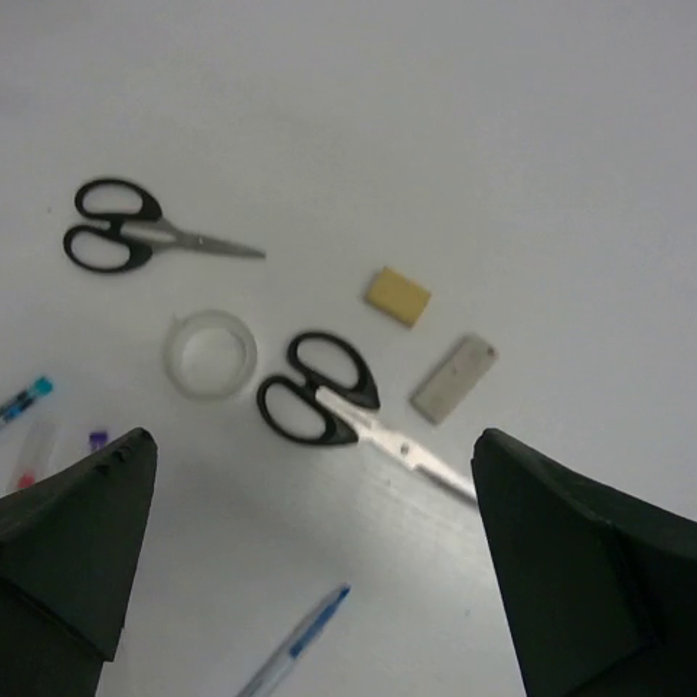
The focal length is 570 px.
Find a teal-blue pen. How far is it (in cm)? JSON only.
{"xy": [276, 668], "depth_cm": 29.3}
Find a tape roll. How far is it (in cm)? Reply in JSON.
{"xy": [205, 320], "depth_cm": 32.7}
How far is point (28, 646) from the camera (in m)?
0.083
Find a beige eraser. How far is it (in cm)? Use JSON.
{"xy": [392, 294], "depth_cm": 32.3}
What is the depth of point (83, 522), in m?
0.102
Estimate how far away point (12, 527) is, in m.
0.083
